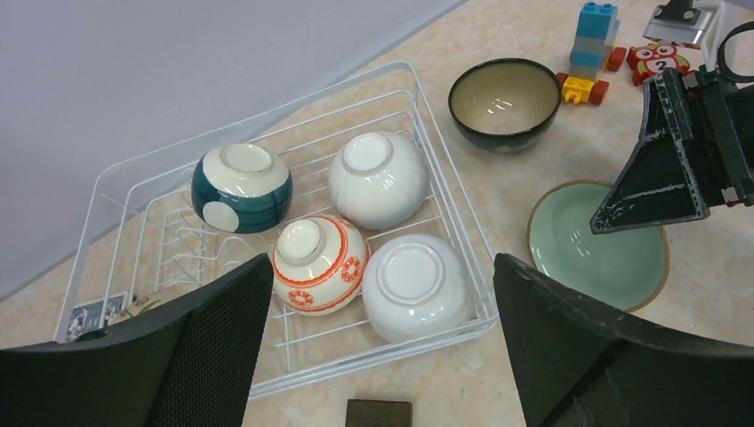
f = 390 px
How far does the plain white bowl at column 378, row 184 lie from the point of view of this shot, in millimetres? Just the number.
397
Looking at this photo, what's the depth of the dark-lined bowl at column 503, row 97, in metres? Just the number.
0.475
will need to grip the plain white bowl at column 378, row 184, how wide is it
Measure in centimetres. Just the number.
10.9
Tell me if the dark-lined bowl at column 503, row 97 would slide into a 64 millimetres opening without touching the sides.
No.
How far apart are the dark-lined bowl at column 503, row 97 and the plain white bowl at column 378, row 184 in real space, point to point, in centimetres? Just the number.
20.7
